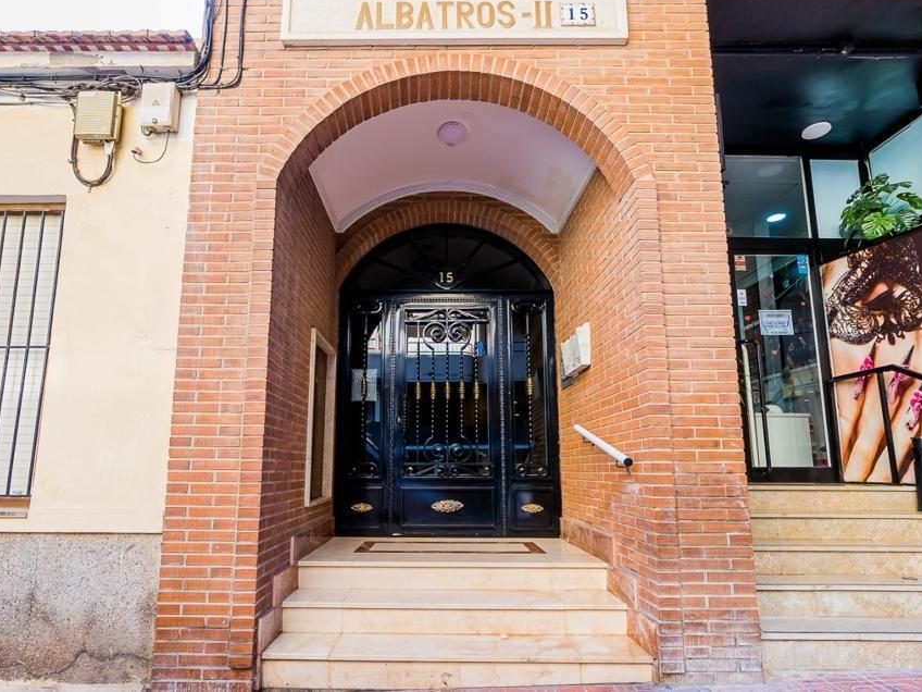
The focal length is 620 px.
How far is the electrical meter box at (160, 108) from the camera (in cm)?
378.9
